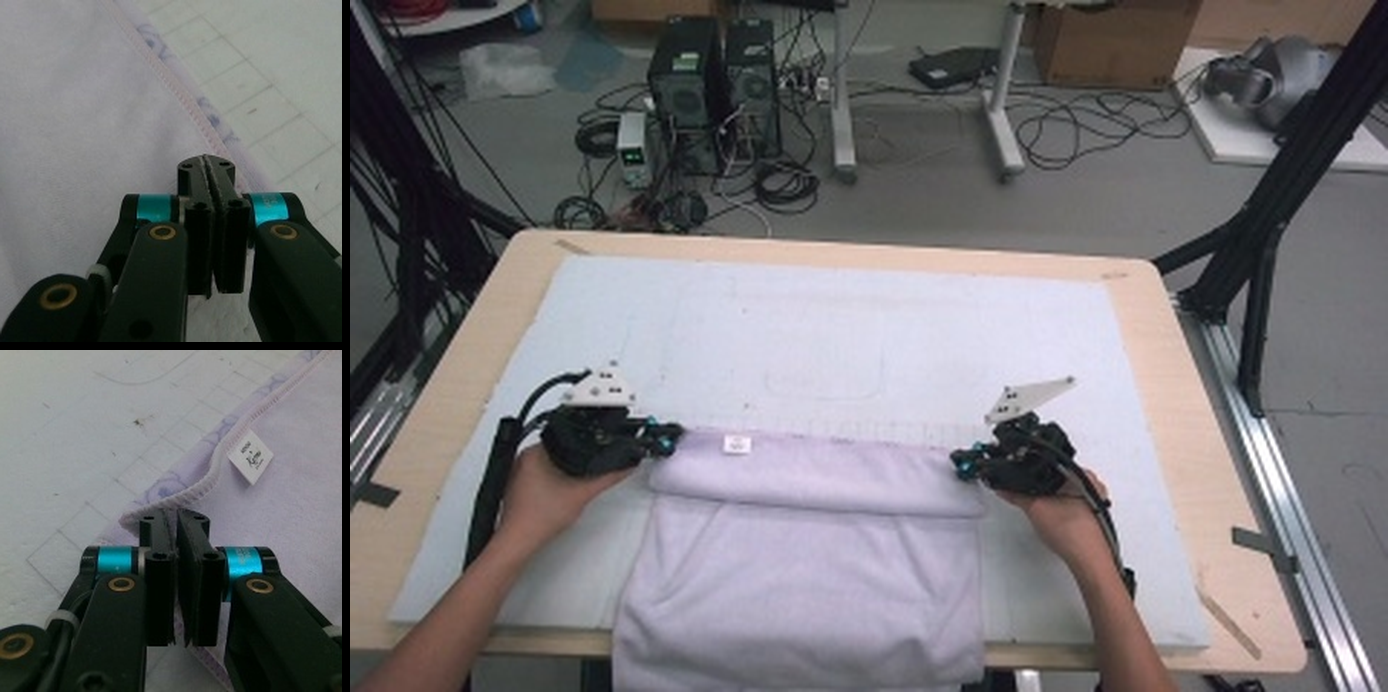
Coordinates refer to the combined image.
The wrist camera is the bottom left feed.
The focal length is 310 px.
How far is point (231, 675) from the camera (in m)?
0.074
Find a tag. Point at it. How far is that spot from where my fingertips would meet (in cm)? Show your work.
Where the fingertips would meet: at (169, 538), depth ≈ 11.2 cm
Tag: at (251, 459), depth ≈ 16.6 cm
Forward = object depth - fingertip depth = 16.6 - 11.2 = 5.4 cm
Right of the fingertips ≈ 5.0 cm
Down from the fingertips ≈ -4.0 cm
Straight-line distance = sqrt(forward^2 + right^2 + down^2) = sqrt(5.4^2 + 5.0^2 + (-4.0)^2) = 8.4 cm
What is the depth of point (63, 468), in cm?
16.3
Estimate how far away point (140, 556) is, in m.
0.087
